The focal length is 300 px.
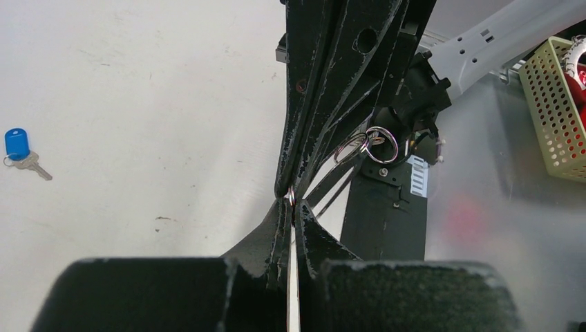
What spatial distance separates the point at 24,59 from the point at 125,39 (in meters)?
0.138

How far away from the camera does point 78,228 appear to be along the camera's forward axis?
35.4cm

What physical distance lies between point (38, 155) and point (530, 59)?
0.916 m

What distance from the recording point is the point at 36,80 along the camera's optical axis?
16.59 inches

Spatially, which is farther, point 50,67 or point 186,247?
point 50,67

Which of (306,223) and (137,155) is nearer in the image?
(306,223)

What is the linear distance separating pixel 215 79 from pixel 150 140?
0.147m

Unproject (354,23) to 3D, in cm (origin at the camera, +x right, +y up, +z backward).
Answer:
(2.3, 5.9, -12.0)

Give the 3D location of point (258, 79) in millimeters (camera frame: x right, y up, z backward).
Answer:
(-66, 150, -507)

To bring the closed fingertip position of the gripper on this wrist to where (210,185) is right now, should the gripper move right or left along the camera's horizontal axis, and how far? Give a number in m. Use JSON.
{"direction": "left", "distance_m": 0.118}

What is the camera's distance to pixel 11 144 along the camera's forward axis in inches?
14.53

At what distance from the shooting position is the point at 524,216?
0.508 metres

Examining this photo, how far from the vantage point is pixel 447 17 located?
0.626 m

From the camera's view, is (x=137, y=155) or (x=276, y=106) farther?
(x=276, y=106)

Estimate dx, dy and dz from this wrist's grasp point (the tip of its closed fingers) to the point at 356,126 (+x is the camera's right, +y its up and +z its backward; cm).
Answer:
(3.5, 4.2, -2.3)

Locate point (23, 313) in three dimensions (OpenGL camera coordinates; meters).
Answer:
(-0.286, -0.151, -0.310)

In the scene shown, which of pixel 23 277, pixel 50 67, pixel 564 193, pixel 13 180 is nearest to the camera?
pixel 23 277

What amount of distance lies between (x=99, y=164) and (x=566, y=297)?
70.9 cm

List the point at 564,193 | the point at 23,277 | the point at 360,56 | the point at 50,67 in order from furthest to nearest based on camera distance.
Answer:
the point at 564,193
the point at 50,67
the point at 23,277
the point at 360,56

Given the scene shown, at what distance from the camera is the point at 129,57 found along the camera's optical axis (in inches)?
18.55

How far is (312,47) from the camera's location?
128 mm

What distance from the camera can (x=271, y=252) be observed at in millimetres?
81

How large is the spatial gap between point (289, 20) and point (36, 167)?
16.13 inches

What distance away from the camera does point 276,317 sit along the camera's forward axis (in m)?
0.060

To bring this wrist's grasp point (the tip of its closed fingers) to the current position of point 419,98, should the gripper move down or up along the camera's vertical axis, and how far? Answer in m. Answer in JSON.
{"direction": "up", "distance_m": 0.110}

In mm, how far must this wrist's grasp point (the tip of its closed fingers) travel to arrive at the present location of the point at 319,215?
284

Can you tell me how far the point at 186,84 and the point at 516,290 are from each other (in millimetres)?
596
